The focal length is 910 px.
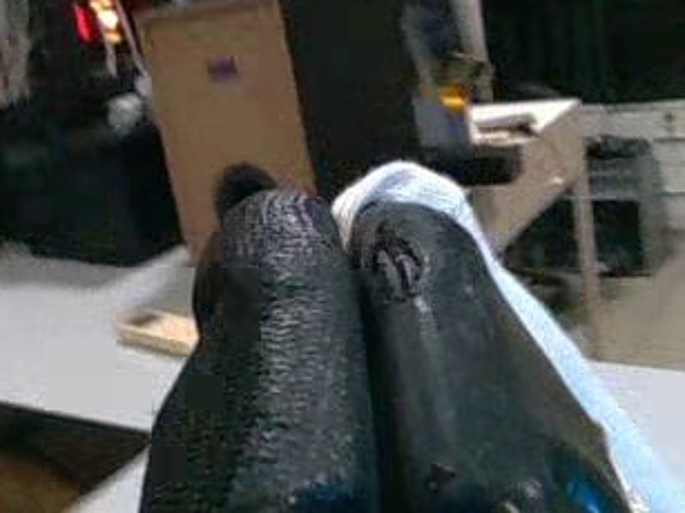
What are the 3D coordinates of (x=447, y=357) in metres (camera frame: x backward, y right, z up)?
(-0.069, 0.008, -0.007)

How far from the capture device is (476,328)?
0.238ft

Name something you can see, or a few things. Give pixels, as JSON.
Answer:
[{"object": "cardboard box", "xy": [235, 103]}]

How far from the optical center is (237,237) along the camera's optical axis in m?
0.085

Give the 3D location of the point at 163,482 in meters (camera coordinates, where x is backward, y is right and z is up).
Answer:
(-0.065, -0.013, -0.016)

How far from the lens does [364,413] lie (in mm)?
67

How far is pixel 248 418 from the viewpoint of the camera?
64mm

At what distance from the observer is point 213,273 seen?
0.273 feet

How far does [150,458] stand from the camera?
0.224ft

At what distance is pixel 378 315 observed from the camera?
0.253 ft

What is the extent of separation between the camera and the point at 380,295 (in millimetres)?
79
